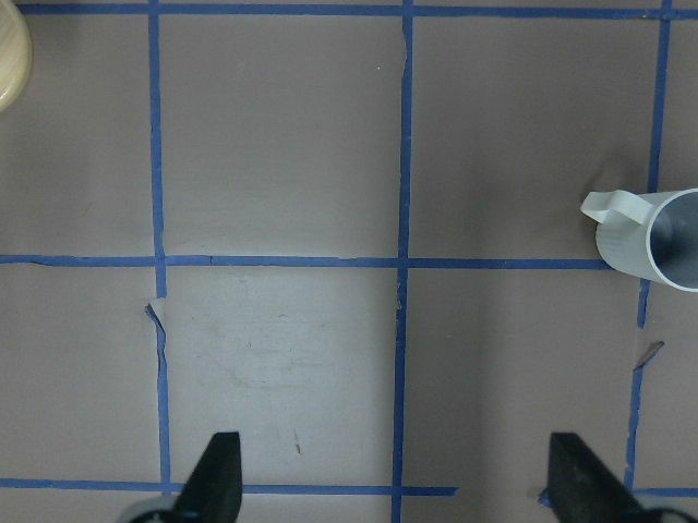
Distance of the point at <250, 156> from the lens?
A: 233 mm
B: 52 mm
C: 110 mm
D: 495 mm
D
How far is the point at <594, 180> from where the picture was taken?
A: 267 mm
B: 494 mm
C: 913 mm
B
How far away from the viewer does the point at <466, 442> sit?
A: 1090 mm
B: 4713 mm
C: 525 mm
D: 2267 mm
C
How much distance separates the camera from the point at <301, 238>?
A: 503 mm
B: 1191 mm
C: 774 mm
A
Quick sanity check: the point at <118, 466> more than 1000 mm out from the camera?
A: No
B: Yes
A
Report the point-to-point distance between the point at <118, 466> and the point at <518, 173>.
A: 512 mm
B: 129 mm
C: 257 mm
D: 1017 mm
A
